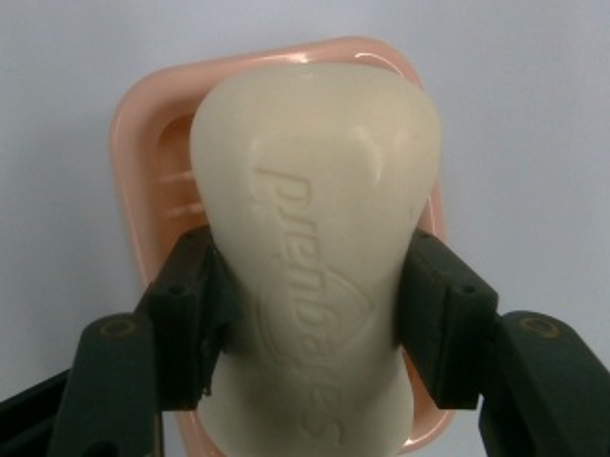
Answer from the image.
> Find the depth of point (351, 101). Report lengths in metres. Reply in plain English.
The camera is separated from point (351, 101) by 0.079m.
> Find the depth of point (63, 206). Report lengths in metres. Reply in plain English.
The camera is separated from point (63, 206) by 0.128m.
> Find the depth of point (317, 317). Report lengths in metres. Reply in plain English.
The camera is separated from point (317, 317) by 0.082m.
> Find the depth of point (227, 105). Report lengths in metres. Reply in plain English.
The camera is separated from point (227, 105) by 0.078m.
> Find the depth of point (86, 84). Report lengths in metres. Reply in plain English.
The camera is separated from point (86, 84) by 0.124m.
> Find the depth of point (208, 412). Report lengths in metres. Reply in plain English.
The camera is separated from point (208, 412) by 0.096m.
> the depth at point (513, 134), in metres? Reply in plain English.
Point (513, 134) lies at roughly 0.166m from the camera.
